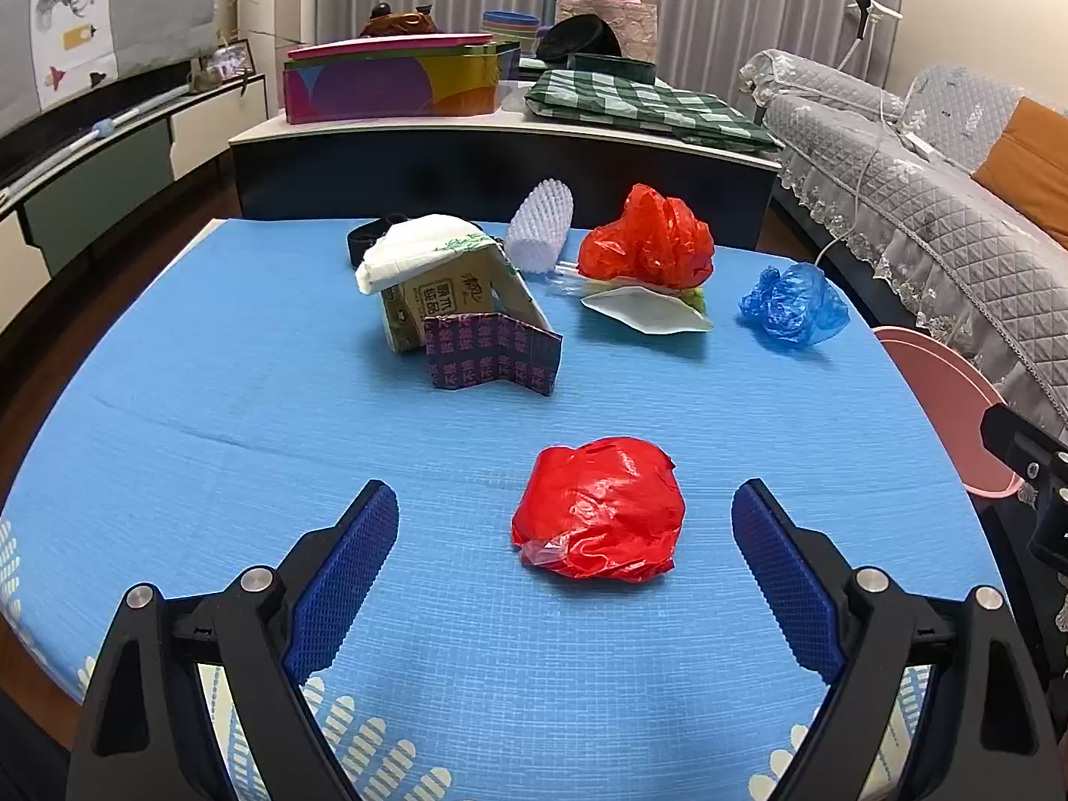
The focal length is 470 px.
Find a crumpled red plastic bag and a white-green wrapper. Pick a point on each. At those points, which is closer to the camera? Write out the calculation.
Crumpled red plastic bag: at (598, 508), depth ≈ 18.9 cm
White-green wrapper: at (646, 312), depth ≈ 30.3 cm
Comparison: 18.9 < 30.3
Closer to the camera: crumpled red plastic bag
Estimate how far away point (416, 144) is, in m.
0.39
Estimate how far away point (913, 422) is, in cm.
28.2
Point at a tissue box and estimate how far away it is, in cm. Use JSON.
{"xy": [445, 289], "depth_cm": 28.3}
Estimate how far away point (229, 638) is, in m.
0.05
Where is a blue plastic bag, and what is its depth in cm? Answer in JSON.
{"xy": [793, 305], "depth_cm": 32.5}
